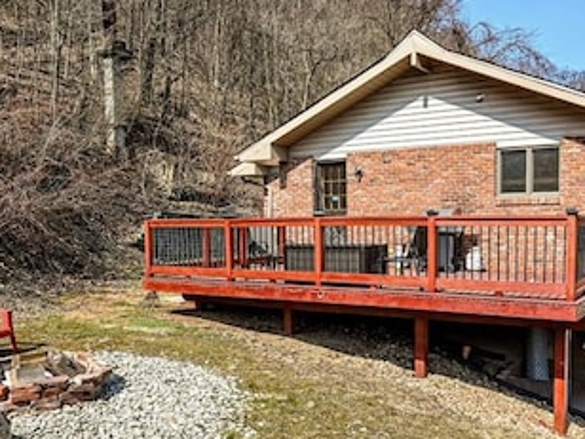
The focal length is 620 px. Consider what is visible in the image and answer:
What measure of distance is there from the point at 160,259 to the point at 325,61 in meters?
14.6

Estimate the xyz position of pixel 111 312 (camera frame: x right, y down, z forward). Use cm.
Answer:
(-302, 164, 1135)

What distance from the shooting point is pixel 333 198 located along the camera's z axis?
43.1ft

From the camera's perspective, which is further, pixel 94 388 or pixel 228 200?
pixel 228 200

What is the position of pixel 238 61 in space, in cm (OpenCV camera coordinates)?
(-189, -605, 2598)

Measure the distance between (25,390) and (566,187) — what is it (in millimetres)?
8367

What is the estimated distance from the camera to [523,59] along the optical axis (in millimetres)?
26529

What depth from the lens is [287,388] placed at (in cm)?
726

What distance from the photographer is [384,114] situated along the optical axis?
1221cm

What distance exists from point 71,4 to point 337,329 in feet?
46.1

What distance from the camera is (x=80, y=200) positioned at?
16.5 metres

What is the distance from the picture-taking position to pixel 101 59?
20.7m

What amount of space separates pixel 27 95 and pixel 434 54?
1102 centimetres

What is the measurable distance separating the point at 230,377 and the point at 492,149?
20.6 feet

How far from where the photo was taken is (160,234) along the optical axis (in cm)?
1139

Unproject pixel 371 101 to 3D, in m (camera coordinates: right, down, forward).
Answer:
(1.59, -2.28, 12.41)

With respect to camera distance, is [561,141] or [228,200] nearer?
[561,141]

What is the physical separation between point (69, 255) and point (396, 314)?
8.88 metres

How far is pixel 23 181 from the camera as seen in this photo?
14.8 metres

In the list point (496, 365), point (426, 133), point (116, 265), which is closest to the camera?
point (496, 365)

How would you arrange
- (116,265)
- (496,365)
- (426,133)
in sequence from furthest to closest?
(116,265), (426,133), (496,365)

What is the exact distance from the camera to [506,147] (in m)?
10.7

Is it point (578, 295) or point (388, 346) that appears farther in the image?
point (388, 346)
